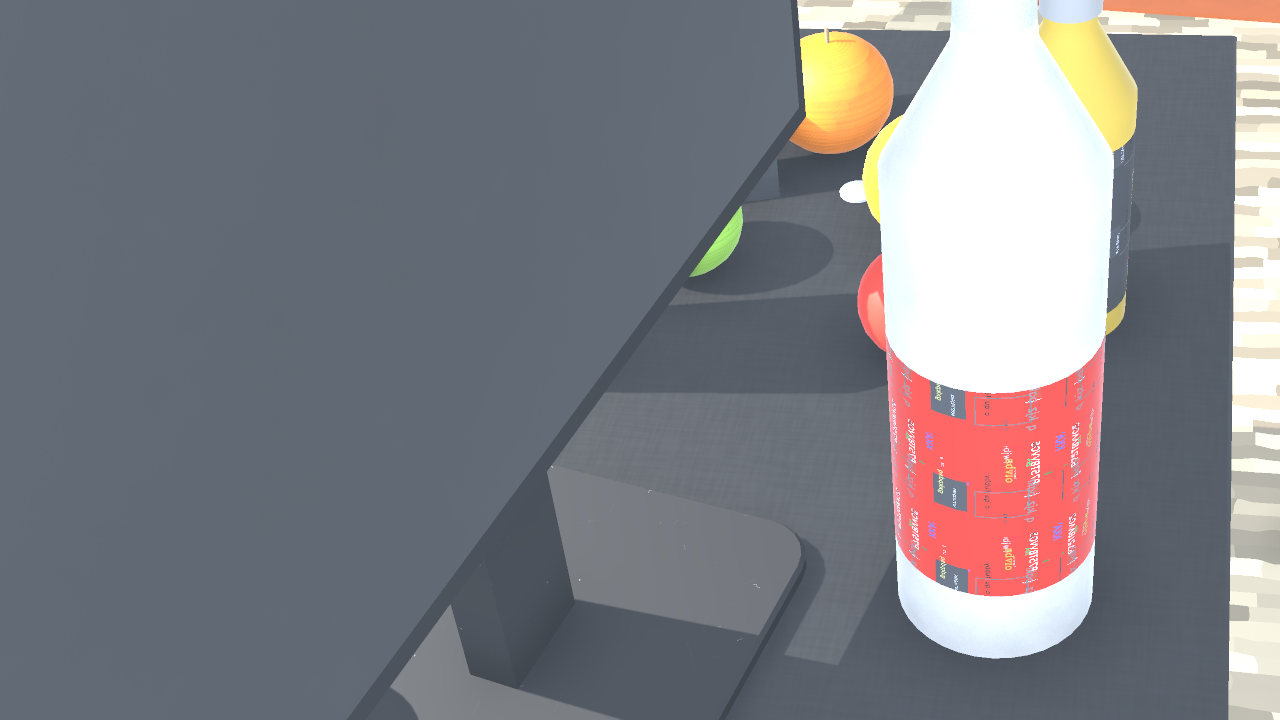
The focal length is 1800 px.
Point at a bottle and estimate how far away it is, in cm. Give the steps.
Pixel: (995, 337)
Edge pixels: (885, 329), (1105, 329)
Size in the image = 1105 - 885 = 220 px
Physical size ~ 8.5 cm
Distance = focal length * physical size / size in the image = 1800 * 8.5 / 220 = 69.5 cm
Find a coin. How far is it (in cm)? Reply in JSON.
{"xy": [853, 192], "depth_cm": 108.1}
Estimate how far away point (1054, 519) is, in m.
0.746
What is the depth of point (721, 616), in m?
0.821
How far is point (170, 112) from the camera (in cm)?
50.8
